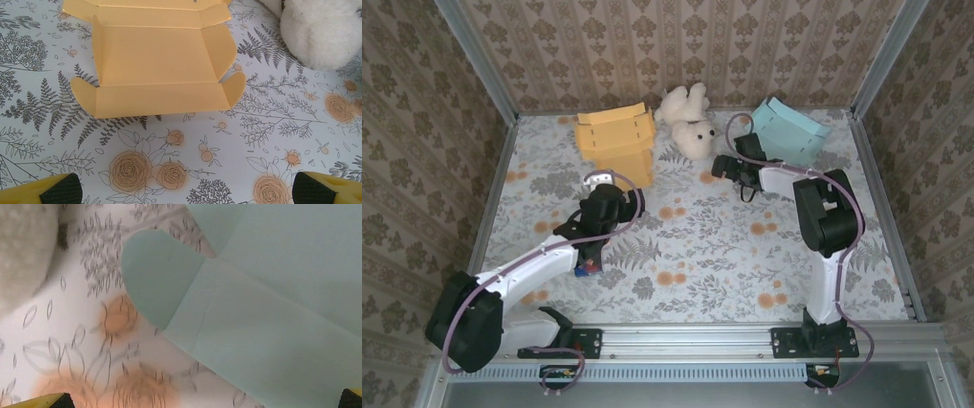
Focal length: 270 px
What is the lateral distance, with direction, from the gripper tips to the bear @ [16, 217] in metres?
0.07 meters to the left.
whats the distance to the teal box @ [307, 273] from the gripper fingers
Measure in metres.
~0.06 meters.
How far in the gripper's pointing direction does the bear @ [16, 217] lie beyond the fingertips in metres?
~0.04 meters.
